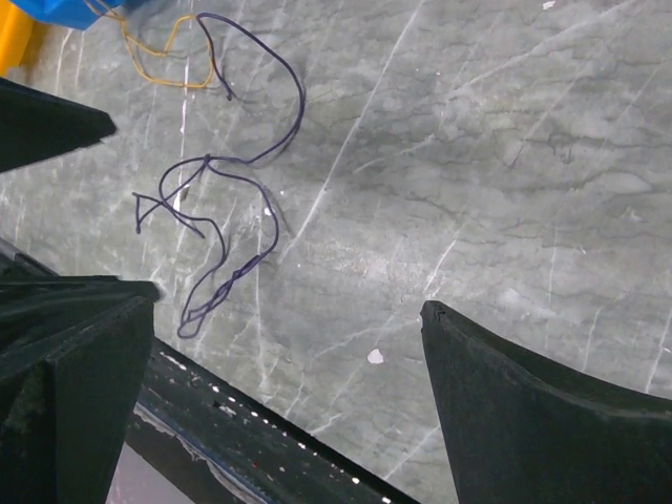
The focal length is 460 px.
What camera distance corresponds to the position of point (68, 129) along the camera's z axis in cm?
19.7

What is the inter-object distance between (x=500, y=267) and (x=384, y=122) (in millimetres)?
89

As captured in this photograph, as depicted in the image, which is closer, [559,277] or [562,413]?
[562,413]

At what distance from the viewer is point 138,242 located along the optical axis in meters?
0.359

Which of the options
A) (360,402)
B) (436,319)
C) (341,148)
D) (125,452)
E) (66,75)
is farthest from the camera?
(125,452)

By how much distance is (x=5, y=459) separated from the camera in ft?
0.235

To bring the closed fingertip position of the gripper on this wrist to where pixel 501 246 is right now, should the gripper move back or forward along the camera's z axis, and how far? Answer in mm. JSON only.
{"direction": "forward", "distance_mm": 61}

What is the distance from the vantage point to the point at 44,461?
8.3 cm

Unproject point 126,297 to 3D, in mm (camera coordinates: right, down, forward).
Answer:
(-69, 15, 146)

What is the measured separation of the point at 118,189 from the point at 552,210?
0.317 meters

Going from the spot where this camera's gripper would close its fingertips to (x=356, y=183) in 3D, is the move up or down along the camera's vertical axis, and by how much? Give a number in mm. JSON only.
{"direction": "up", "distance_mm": 54}

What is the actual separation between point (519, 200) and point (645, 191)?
0.044 meters

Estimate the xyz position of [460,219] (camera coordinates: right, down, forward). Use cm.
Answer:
(5.8, -1.5, 21.7)

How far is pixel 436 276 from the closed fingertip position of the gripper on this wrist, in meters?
0.104

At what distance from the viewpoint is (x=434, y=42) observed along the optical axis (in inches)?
8.24

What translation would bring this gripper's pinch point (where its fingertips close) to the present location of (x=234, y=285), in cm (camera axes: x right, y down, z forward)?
(-5.3, 0.4, 15.7)

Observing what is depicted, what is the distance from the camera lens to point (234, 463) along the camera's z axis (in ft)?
1.107

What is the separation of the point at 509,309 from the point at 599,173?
6.8 cm

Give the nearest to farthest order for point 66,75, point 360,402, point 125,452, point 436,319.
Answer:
point 436,319
point 360,402
point 66,75
point 125,452

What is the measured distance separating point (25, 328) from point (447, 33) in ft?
0.666

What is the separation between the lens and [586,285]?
0.638 ft

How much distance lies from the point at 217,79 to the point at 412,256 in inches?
6.55

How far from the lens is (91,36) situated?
345 millimetres

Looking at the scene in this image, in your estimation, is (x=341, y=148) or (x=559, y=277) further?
(x=341, y=148)

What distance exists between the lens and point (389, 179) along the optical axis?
0.233m

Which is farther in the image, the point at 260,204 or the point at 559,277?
the point at 260,204

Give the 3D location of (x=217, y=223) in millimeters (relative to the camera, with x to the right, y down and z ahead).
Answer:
(-81, -20, 305)
